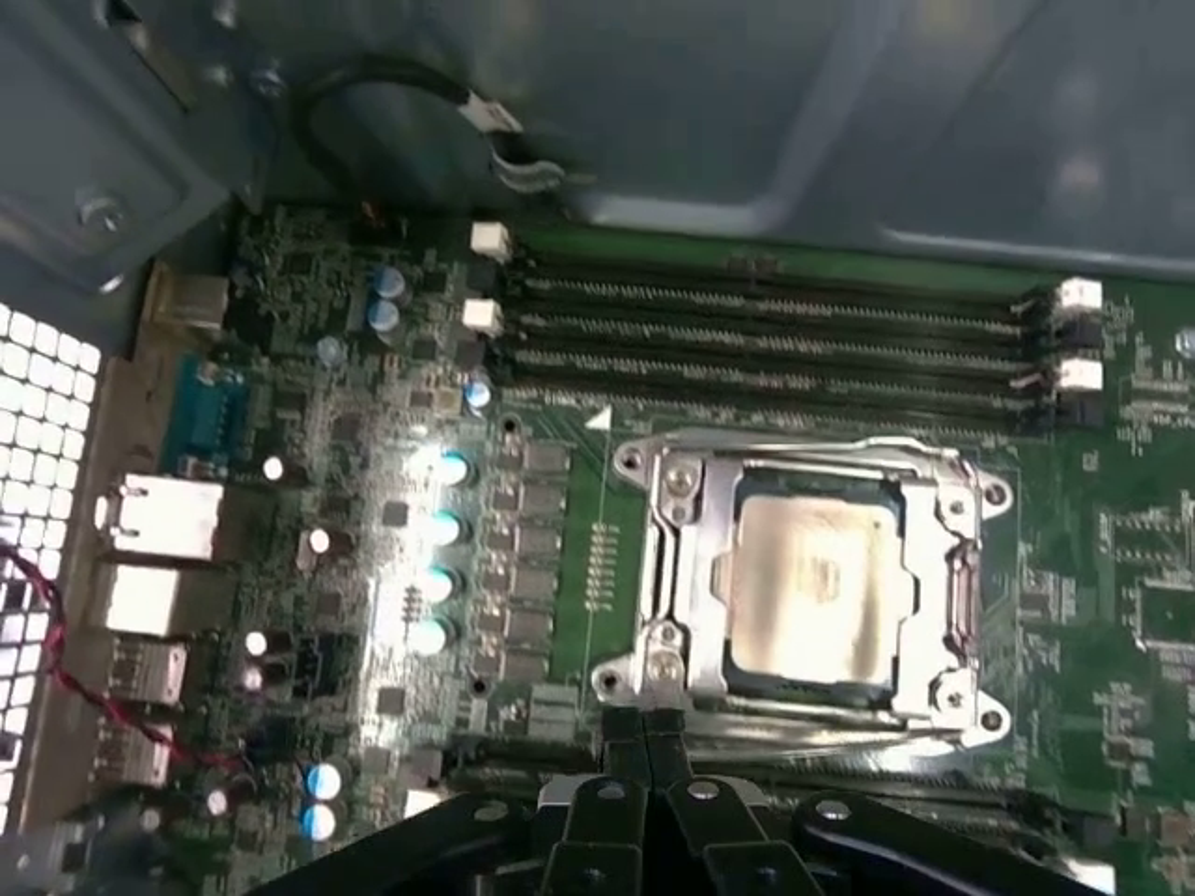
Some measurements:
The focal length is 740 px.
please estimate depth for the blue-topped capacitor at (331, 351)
7.6 in.
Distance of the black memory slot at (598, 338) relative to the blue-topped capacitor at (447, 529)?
2.5 in.
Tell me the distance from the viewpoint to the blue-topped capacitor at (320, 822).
6.7 in.
